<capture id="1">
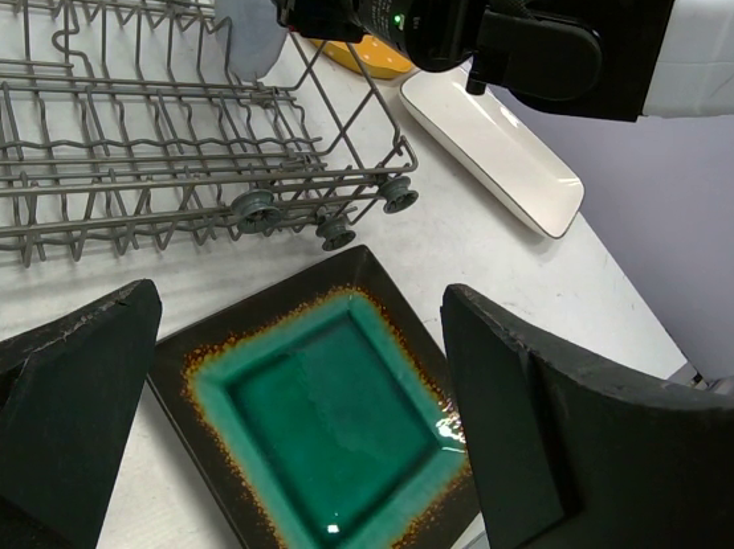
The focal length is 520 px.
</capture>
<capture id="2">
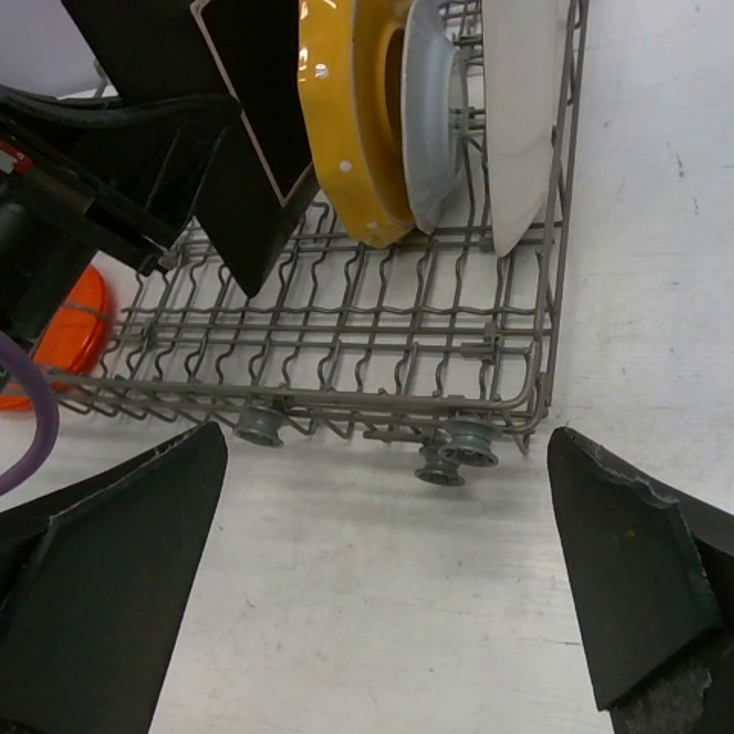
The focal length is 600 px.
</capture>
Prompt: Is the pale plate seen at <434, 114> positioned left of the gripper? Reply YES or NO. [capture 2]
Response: NO.

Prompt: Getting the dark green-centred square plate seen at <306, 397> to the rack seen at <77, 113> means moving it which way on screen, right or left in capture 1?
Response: left

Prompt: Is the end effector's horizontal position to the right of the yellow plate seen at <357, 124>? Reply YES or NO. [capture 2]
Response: YES.

